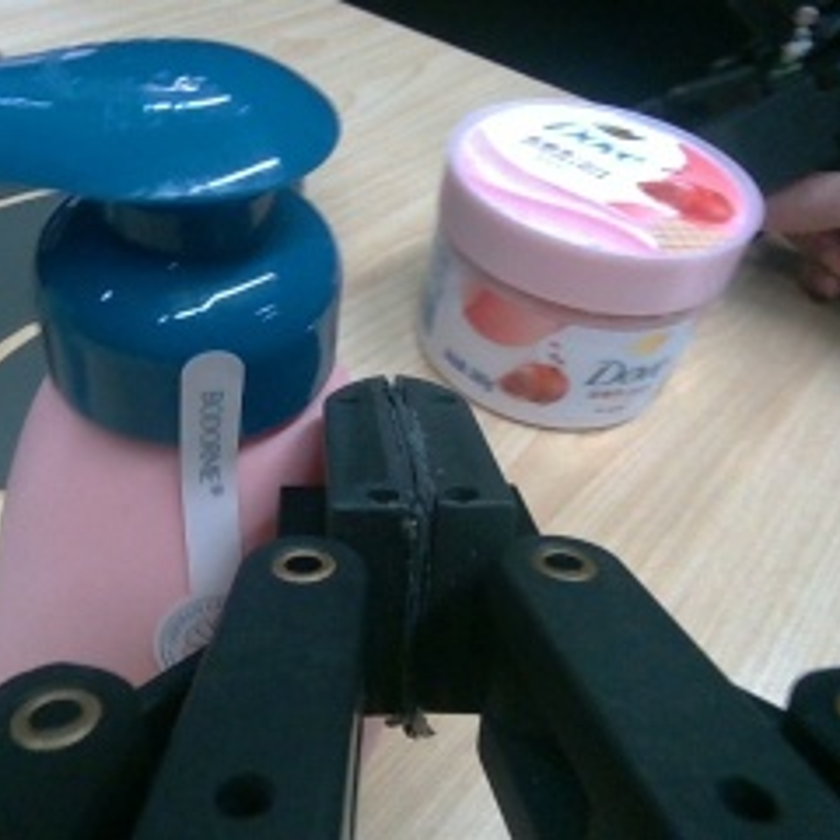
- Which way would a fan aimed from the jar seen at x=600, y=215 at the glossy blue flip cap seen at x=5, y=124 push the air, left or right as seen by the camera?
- Left
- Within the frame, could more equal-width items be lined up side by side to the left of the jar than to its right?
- Yes
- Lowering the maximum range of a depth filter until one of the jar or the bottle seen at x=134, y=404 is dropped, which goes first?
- The jar
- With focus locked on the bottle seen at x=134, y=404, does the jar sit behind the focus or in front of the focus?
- Behind the focus
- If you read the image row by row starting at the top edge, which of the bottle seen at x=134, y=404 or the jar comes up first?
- The jar
